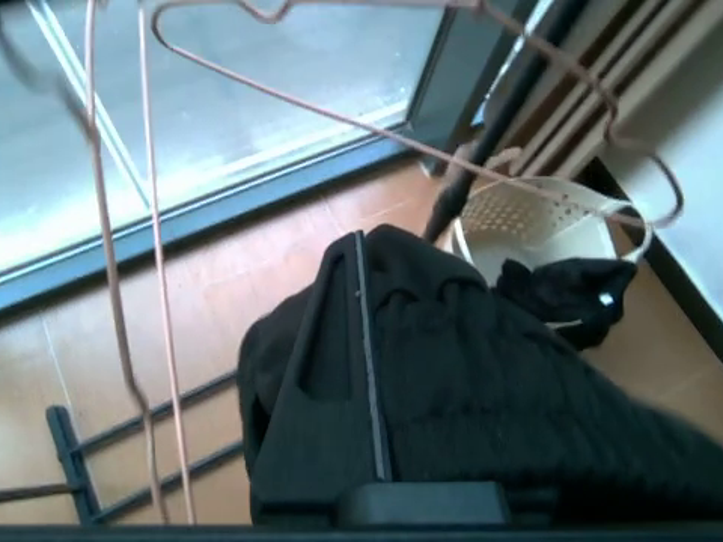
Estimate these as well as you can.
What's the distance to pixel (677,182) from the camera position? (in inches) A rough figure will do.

56 in

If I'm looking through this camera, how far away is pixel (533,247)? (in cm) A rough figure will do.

145 cm

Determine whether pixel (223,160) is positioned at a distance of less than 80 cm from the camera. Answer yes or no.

No

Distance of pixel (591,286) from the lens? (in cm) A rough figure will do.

115 cm

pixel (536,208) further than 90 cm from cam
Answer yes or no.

Yes

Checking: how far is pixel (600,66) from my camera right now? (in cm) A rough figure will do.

119 cm

